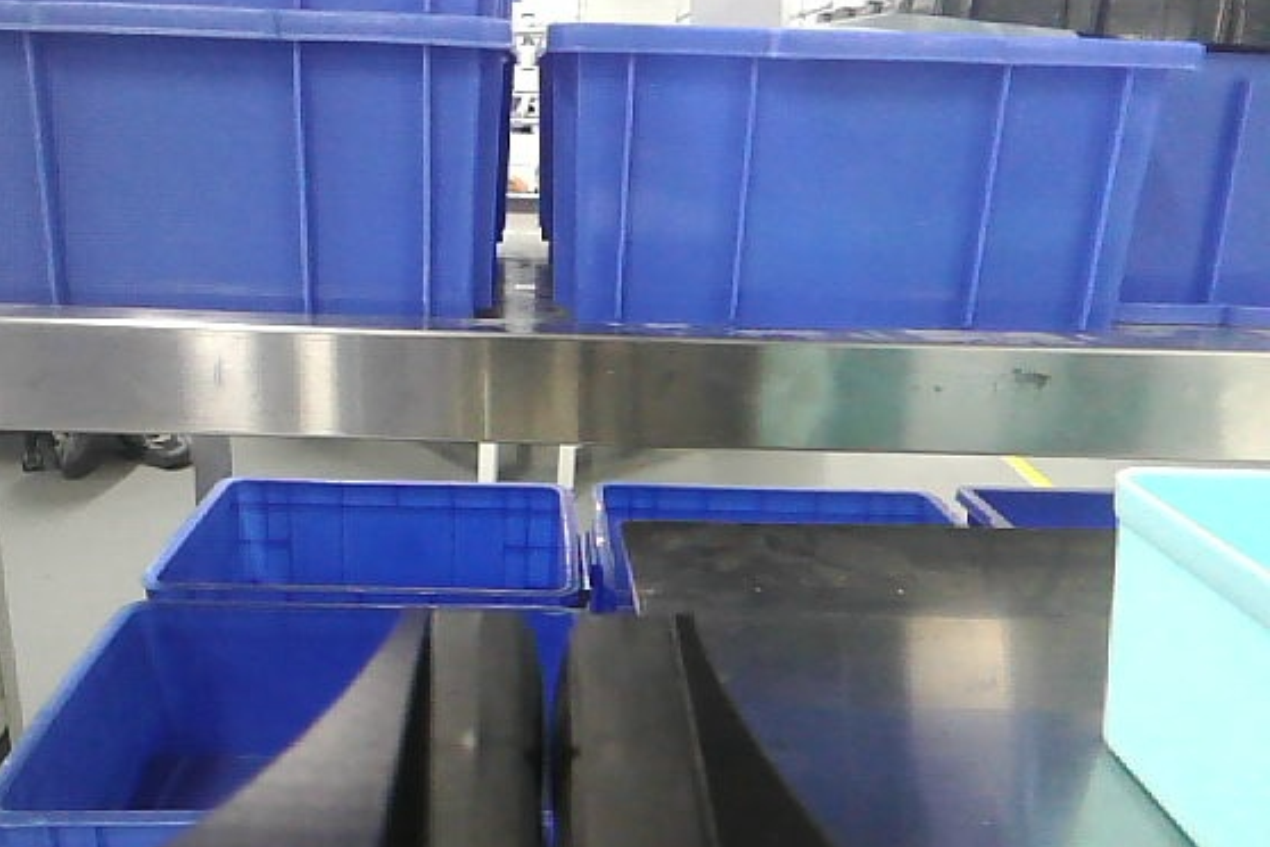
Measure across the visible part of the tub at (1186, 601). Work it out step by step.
Physical span ≈ 12.7 cm
Opposite edges: (1186, 470), (1186, 836)
Span in the image = 836 - 470 = 366 px
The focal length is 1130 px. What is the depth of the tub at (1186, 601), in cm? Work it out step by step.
Distance = focal length × physical span / span in the image = 1130 × 12.7 / 366 = 39.2 cm
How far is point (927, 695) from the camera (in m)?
0.451
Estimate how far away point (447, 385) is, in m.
0.594
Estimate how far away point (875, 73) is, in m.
0.615
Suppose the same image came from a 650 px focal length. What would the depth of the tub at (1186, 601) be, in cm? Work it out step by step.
Distance = focal length × physical span / span in the image = 650 × 12.7 / 366 = 22.6 cm
